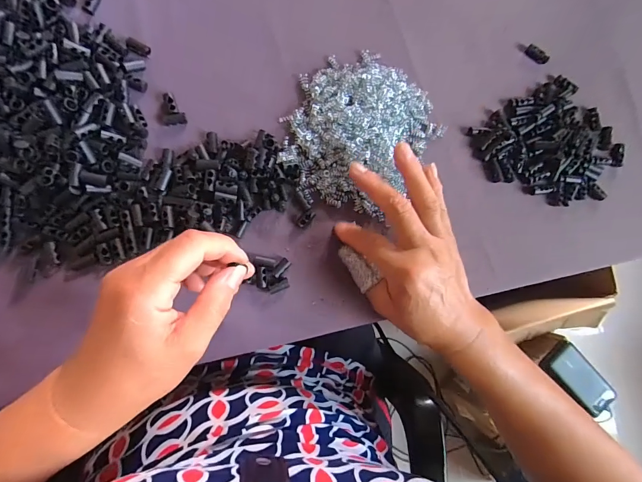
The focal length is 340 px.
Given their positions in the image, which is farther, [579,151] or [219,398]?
[579,151]

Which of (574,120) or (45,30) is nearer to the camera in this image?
(45,30)

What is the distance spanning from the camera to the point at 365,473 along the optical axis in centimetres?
22.8

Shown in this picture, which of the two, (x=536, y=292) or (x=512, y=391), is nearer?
(x=512, y=391)

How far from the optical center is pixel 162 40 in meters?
0.304

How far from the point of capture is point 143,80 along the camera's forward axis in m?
0.294

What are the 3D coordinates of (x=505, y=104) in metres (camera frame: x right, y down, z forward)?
(0.188, -0.138, 0.350)

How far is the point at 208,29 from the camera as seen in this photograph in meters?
0.318

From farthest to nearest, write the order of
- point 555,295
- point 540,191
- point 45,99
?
point 555,295 → point 540,191 → point 45,99

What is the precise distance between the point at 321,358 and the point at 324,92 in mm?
286

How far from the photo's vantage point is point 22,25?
0.893 ft

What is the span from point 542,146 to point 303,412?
34.1 centimetres

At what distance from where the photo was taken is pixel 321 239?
311 millimetres

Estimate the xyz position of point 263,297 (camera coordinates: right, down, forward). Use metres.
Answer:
(-0.050, 0.048, 0.297)

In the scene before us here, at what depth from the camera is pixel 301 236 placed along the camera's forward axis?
308 millimetres

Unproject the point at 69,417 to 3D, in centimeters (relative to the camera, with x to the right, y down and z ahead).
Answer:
(-13.6, 9.5, 18.6)

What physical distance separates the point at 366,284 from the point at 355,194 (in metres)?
0.083

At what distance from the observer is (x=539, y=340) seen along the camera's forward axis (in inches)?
30.30

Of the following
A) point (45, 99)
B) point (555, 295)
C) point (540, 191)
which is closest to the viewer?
point (45, 99)

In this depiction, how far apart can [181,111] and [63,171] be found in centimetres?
10.4

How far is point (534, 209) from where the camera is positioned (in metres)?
0.347

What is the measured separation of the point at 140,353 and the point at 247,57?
27.1 cm

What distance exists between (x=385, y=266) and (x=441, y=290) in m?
0.046
